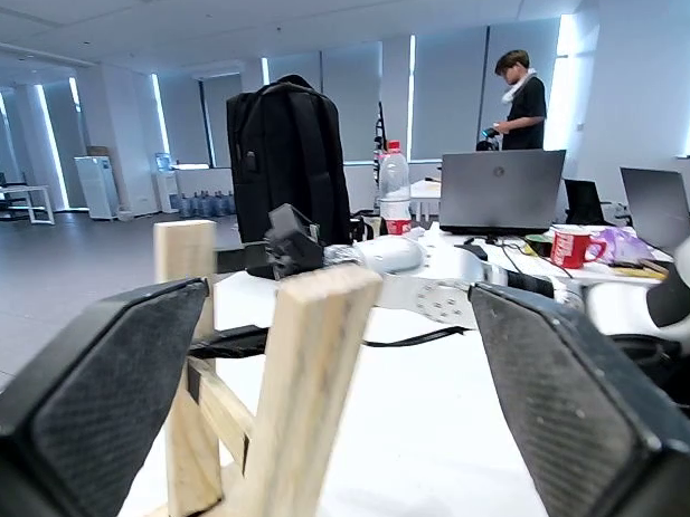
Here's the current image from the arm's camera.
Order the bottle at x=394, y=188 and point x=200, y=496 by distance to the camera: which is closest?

Point x=200, y=496.

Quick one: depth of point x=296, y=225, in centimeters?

~24.1 cm.

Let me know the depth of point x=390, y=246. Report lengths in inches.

~11.5 in.

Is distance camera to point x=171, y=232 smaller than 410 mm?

Yes.

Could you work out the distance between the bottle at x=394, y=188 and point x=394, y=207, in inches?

~2.0 in.

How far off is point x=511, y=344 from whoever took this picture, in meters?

~0.074 m.

